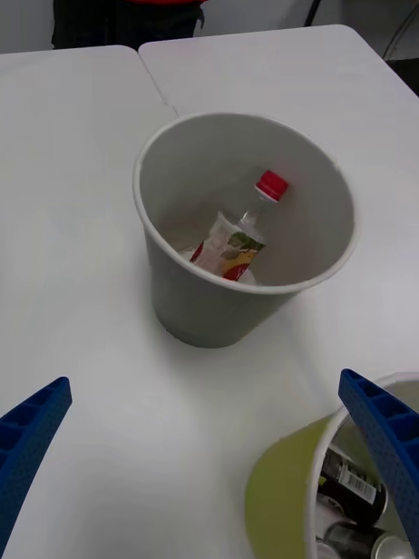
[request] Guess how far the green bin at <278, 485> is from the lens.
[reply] 11.4 in or so.
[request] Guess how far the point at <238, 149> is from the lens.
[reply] 15.7 in or so.
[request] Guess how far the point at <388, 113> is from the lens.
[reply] 31.4 in or so.
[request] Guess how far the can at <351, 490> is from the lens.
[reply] 14.6 in or so.
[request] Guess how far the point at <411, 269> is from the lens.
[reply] 23.5 in or so.
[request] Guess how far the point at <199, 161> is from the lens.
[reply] 15.7 in or so.
